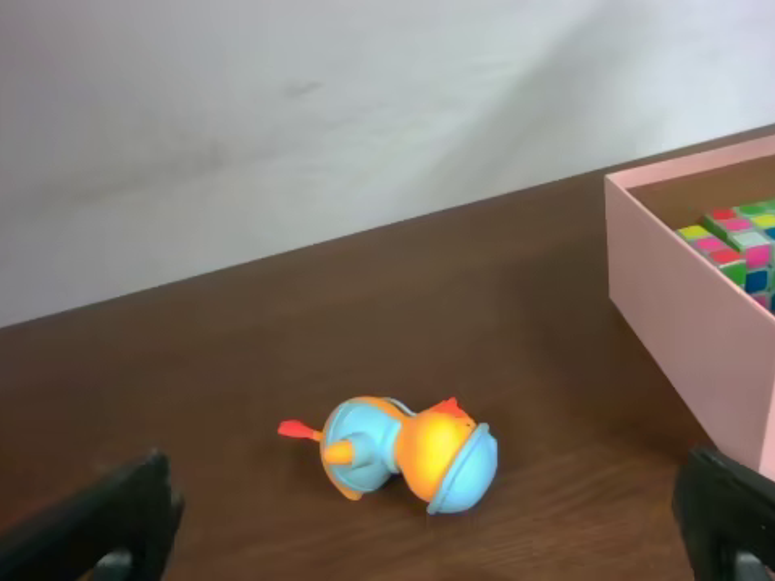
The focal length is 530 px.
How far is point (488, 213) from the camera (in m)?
0.590
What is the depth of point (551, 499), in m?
0.278
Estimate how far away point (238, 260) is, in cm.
62.4
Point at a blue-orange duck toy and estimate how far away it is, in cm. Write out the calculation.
Location: (381, 441)
Edges: (322, 455), (496, 455)
Apparent size = 496 - 322 = 174 px
True size ≈ 9.2 cm
Distance from the camera = focal length × true size / apparent size = 530 × 9.2 / 174 = 28.0 cm
